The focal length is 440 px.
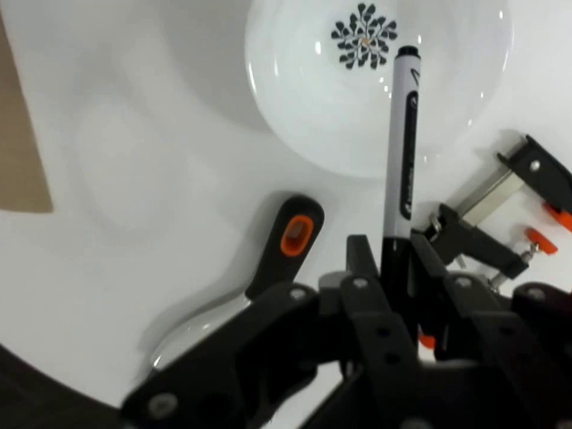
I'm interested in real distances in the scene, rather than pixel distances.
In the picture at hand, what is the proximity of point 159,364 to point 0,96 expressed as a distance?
27.9 centimetres

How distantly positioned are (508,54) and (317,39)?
0.135 meters

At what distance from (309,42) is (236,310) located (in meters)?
0.249

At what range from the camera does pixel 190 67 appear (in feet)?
0.991

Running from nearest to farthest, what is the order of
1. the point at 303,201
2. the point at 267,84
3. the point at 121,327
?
the point at 267,84, the point at 303,201, the point at 121,327

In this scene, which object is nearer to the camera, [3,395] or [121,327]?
[121,327]

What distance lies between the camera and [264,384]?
0.105 metres

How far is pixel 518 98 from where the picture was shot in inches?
12.46

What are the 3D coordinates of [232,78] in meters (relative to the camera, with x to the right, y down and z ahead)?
(-0.037, -0.094, 0.306)

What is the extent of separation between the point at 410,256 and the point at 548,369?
77mm

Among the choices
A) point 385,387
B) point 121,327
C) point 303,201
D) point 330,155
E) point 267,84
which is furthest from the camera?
point 121,327

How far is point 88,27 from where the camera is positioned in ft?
0.944

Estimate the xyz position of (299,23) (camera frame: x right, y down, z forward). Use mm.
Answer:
(9, -122, 280)

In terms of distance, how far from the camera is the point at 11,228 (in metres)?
0.368

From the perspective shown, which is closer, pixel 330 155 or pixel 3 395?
pixel 330 155

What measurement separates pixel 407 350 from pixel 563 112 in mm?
317

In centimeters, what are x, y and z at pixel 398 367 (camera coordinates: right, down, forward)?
(2.2, 3.0, 8.5)

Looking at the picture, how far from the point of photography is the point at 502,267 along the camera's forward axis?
381mm

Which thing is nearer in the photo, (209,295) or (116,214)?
(116,214)

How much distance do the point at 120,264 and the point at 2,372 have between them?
1354 mm

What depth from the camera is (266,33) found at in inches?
10.64

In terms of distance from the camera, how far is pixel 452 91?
300mm

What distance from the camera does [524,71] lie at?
306mm
